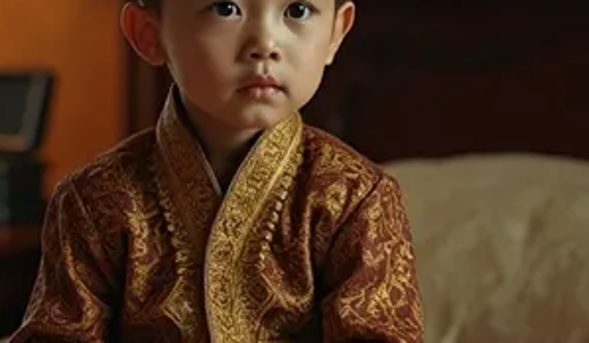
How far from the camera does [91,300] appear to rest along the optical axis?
4.74 ft

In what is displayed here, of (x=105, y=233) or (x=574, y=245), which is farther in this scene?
(x=574, y=245)

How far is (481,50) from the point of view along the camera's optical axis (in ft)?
8.38

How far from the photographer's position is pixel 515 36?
253cm

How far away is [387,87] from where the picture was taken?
8.59 ft

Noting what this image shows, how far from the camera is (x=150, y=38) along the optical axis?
1462 millimetres

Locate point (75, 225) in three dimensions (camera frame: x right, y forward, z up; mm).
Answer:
(-172, 1472, -43)

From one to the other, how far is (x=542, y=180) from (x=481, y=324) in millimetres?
248

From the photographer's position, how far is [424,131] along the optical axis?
260cm

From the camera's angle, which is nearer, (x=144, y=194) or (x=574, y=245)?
(x=144, y=194)

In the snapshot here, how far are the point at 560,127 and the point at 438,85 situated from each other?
19cm

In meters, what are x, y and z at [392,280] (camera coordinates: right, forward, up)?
(0.07, 1.43, -0.08)

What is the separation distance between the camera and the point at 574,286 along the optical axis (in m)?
1.90

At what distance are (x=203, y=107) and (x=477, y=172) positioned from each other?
81 centimetres

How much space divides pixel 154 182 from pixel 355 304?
21 centimetres

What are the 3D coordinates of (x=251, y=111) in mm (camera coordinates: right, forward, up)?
(-32, 1377, 44)

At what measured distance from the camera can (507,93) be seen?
8.31ft

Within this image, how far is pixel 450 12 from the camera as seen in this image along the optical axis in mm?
2583

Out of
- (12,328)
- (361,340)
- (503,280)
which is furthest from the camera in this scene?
(12,328)

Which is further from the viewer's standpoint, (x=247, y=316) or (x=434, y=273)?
(x=434, y=273)

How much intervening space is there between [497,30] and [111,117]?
2.60 ft

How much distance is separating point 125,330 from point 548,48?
119 centimetres

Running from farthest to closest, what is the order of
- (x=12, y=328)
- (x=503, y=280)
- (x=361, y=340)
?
(x=12, y=328)
(x=503, y=280)
(x=361, y=340)
